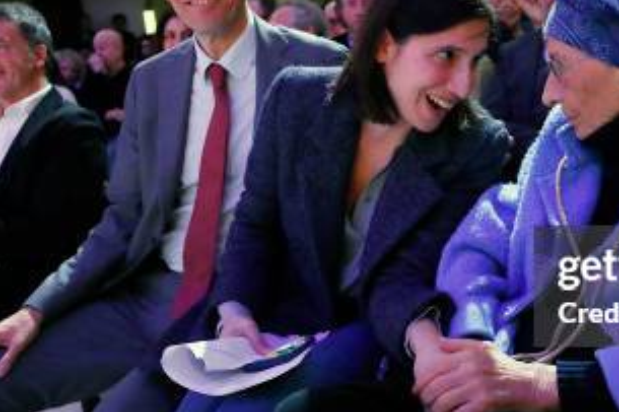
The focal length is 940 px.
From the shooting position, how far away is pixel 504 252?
1.59 metres

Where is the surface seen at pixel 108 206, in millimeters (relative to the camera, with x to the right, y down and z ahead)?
(-519, -3, 2550)

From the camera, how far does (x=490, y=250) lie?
5.21 ft

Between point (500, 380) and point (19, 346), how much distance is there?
3.91 ft

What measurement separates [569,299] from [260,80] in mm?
1054

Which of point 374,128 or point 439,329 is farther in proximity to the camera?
point 374,128

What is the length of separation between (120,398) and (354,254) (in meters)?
0.57

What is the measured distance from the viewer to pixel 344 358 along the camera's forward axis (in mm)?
1683

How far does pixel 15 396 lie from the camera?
212 centimetres

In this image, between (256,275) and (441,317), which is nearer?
(441,317)

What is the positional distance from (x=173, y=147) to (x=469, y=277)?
957 mm

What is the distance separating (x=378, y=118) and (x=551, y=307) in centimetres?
53

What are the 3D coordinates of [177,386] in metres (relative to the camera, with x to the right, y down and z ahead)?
(-0.27, 0.37, 2.01)

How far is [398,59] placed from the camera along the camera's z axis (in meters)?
1.71

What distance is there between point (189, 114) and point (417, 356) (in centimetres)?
103

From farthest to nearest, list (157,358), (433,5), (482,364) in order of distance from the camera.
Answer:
(157,358), (433,5), (482,364)

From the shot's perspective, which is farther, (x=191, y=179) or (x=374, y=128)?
(x=191, y=179)

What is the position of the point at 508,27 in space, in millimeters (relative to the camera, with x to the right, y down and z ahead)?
(990, -891, 4596)

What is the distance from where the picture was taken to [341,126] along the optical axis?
1820mm

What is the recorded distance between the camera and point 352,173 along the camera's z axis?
1.84m

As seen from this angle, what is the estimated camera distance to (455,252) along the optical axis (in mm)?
1609

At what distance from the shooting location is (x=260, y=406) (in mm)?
1617

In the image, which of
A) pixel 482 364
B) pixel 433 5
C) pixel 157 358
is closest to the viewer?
pixel 482 364
